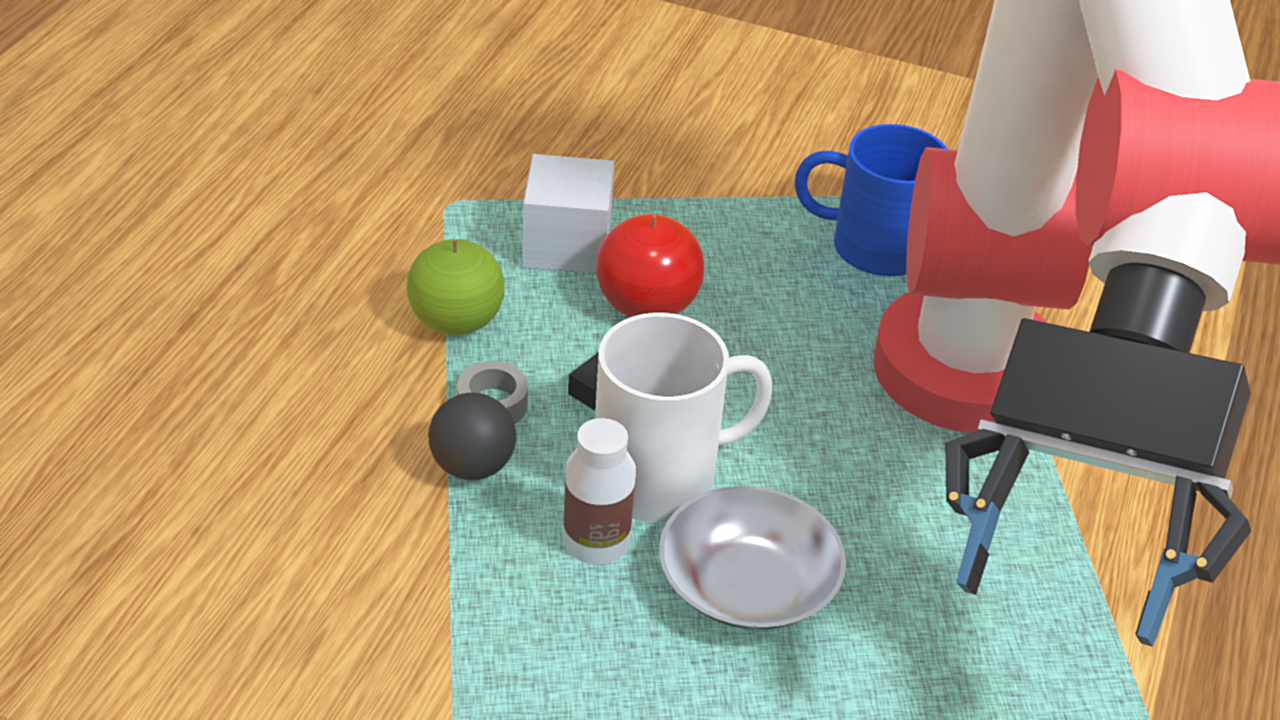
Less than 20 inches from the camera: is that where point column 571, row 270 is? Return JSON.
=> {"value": false}
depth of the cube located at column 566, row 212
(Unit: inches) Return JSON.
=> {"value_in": 49.7}
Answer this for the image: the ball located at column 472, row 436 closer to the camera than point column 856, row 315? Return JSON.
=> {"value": true}
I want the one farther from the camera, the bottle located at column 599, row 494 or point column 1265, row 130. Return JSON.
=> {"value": "bottle located at column 599, row 494"}
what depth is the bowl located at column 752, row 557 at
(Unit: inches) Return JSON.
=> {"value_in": 43.1}
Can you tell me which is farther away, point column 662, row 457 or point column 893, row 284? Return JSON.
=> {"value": "point column 893, row 284"}
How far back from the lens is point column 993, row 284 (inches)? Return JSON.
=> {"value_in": 44.3}
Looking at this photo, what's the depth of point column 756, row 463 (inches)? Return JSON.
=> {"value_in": 45.8}
